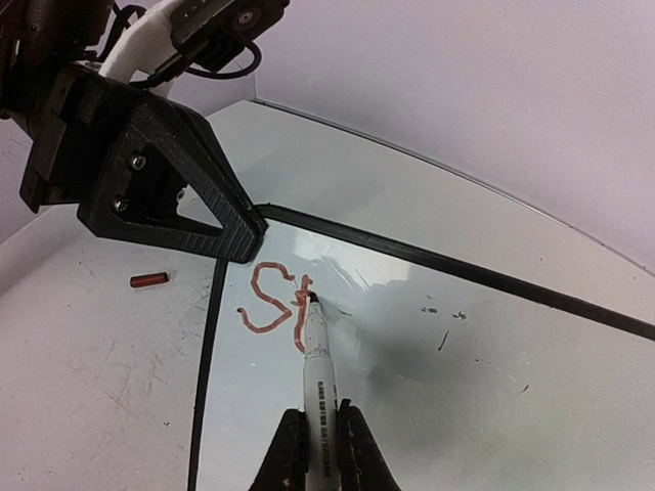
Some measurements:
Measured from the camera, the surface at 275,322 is 0.136 m away.
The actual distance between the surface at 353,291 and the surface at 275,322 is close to 0.035 m.
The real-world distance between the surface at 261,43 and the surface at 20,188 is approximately 0.673 m.
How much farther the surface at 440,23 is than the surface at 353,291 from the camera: 0.294 m.
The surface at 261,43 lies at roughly 0.652 m from the camera.
